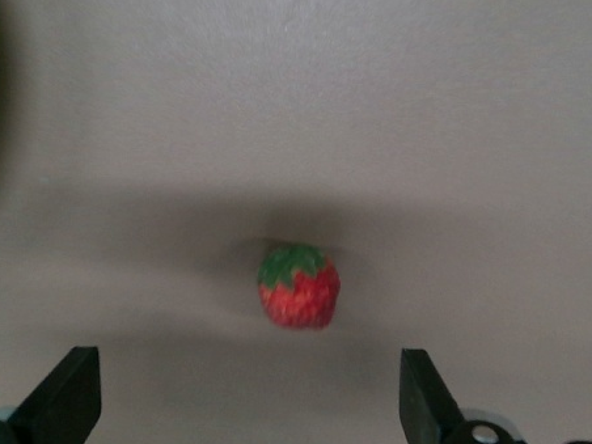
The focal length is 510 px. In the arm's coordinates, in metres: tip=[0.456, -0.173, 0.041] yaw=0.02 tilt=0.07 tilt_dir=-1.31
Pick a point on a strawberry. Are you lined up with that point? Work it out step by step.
Strawberry: at (299, 287)
Where the gripper would land: (256, 296)
Offset right in the picture ≈ 0.016 m
Offset up in the picture ≈ 0.016 m
Picture right, in the arm's axes = (cos(yaw), sin(yaw)) = (cos(0.02), sin(0.02)) = (1.000, 0.020)
Picture up, in the arm's axes = (-sin(yaw), cos(yaw)) = (-0.020, 1.000)
Move = offset right × picture right + offset up × picture up = 0.016 × (1.000, 0.020) + 0.016 × (-0.020, 1.000) = (0.016, 0.016) m
Goal = tip + move = (0.456, -0.173) + (0.016, 0.016) = (0.472, -0.157) m
Distance to move = √(0.016² + 0.016²) = 0.023 m
Lined up (within 0.02 m)? 0.023 ≥ 0.02, so no
